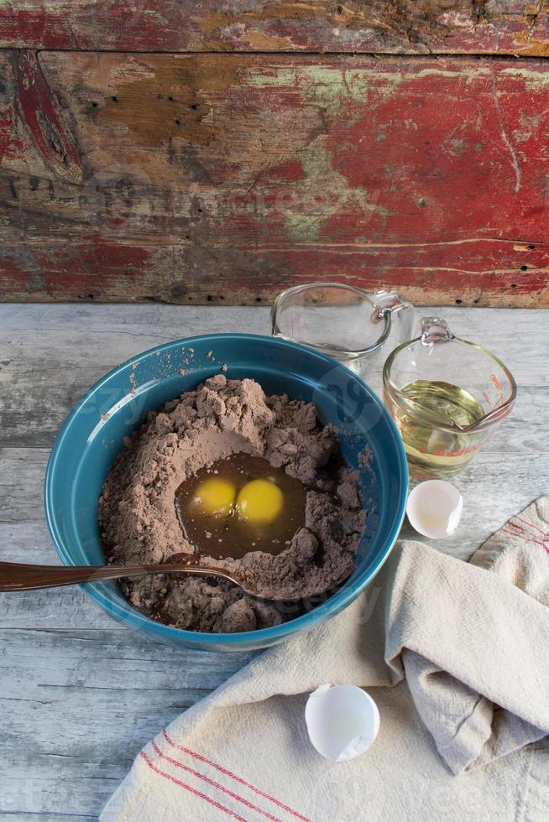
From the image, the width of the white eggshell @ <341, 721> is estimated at 44 millimetres.
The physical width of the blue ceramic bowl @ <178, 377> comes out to 233 millimetres.
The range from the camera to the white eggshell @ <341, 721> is 509 millimetres.
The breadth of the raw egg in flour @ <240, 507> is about 83 millimetres.
